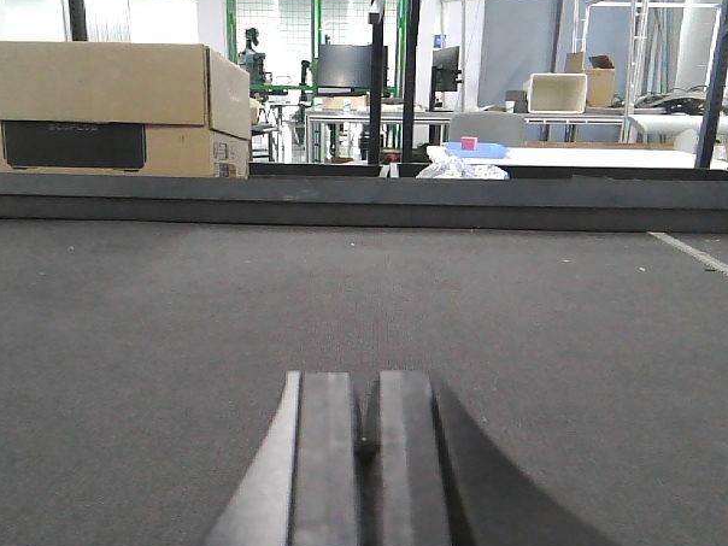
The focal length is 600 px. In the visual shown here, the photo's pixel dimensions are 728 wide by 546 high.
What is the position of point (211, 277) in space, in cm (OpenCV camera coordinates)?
(-18.8, 0.6, 73.0)

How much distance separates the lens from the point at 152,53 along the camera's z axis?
3.104 feet

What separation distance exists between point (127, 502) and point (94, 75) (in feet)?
2.680

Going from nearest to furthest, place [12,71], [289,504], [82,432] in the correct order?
1. [289,504]
2. [82,432]
3. [12,71]

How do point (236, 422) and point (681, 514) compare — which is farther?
point (236, 422)

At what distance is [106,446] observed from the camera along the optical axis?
0.399 metres

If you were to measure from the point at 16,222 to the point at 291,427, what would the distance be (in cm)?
105.7

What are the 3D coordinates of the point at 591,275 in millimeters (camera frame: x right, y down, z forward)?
(288, 3, 755)

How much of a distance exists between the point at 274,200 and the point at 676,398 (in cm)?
67.5

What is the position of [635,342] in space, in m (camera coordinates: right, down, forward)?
(0.257, 0.066, 0.566)

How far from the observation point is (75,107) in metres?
0.971

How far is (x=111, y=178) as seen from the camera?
3.185 feet

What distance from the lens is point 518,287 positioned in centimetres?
70.6

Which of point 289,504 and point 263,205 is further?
point 263,205

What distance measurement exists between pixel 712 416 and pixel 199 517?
0.368 metres

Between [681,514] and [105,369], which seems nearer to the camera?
[681,514]

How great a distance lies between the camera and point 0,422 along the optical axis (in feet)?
1.395

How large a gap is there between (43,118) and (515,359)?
86.7 cm

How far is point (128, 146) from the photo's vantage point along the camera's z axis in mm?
986

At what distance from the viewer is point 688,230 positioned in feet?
3.163

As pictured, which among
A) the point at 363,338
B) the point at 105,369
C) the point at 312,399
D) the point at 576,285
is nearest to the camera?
the point at 312,399

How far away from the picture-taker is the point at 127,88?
960 millimetres

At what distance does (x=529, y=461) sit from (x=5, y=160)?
0.987 metres
